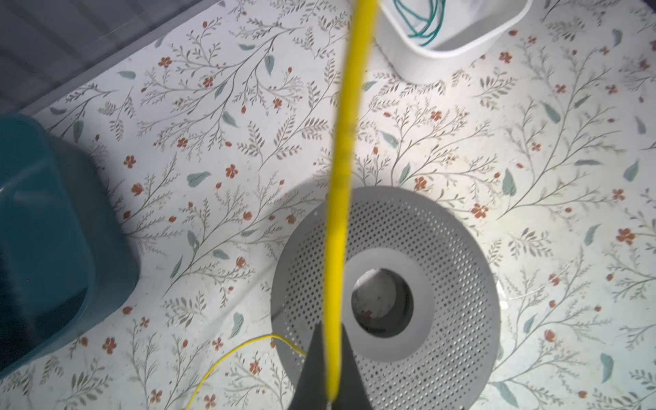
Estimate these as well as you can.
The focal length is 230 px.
the surface at 540,156 / the surface at 483,364 distance ... 24.6 centimetres
camera range to the surface at 194,193 ... 29.9 centimetres
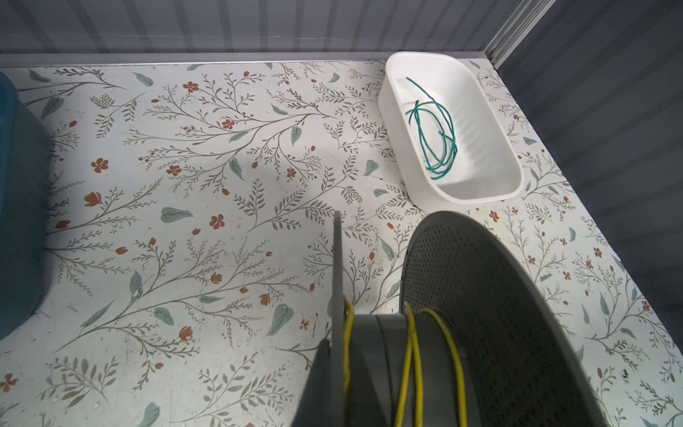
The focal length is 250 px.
the surface at 271,302 / the surface at 589,211 distance ... 62.7 centimetres
camera range to the surface at 537,109 ... 55.7 centimetres
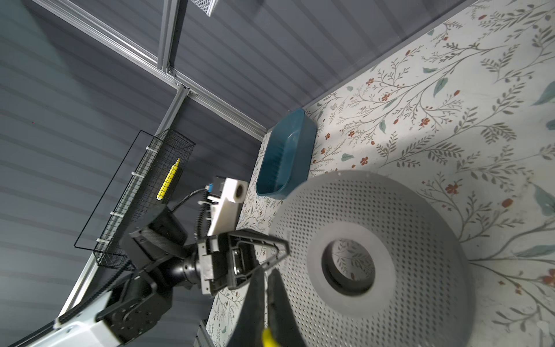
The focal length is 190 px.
the surface at 254,60 / the surface at 220,254 distance ... 54.7 centimetres
camera range to the surface at 299,302 ... 22.4 centimetres
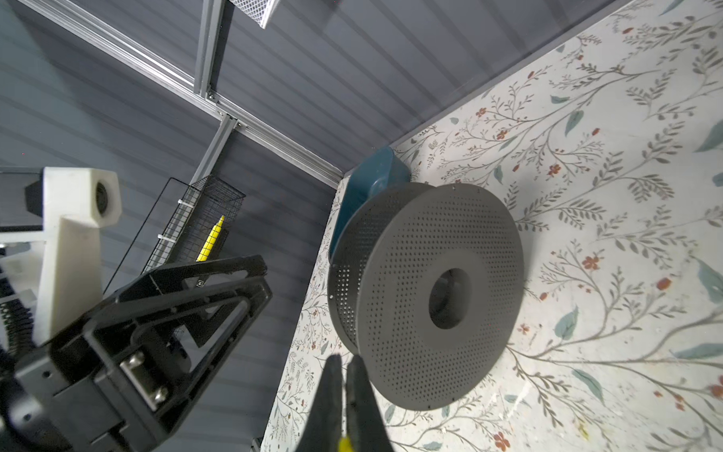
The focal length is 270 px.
the surface at 584,165 / the surface at 129,385 distance ... 41.6 centimetres
camera range to the surface at 50,226 ... 12.6 centimetres
